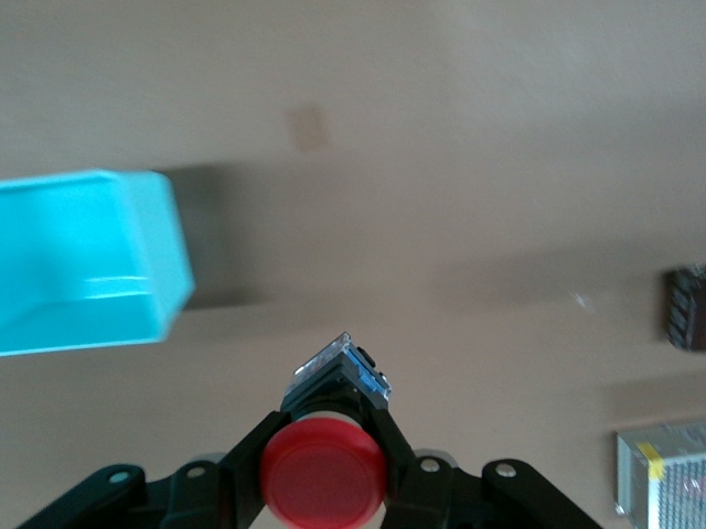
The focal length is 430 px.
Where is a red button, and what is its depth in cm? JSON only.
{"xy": [322, 467], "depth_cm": 12.2}
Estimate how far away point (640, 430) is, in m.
0.37
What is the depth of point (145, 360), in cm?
35.4
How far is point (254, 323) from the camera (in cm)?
34.2
